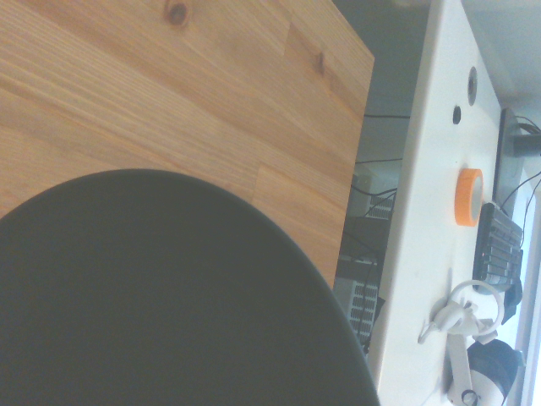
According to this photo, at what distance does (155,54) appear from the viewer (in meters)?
0.32

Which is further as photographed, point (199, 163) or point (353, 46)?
point (353, 46)

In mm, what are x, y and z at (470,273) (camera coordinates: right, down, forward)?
(414, 132, 1054)

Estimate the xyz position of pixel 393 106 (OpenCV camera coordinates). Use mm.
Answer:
(337, -277, 1379)

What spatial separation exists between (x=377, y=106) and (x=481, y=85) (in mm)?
439

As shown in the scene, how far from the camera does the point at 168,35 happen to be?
0.33 meters

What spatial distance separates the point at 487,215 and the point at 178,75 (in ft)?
2.98

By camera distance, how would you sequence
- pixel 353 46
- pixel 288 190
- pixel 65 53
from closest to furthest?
pixel 65 53 < pixel 288 190 < pixel 353 46

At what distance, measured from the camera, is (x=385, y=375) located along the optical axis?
0.69 m

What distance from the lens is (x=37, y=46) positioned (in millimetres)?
257

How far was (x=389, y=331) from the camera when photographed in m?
0.69

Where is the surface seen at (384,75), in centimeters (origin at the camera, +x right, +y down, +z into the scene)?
(27.8, -32.0, 123.2)

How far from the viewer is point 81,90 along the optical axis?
28.0cm

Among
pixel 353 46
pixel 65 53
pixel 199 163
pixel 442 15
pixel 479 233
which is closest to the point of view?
pixel 65 53

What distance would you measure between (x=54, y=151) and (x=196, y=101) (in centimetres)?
11.5

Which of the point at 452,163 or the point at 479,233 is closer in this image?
the point at 452,163

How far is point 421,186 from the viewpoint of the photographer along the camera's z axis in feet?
2.40

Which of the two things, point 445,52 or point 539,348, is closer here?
point 445,52

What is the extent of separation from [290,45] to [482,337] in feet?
2.60

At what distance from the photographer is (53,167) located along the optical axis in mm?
270

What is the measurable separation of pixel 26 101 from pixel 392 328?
56.6 centimetres

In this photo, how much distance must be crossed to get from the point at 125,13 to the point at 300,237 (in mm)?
267

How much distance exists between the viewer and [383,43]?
1.10m
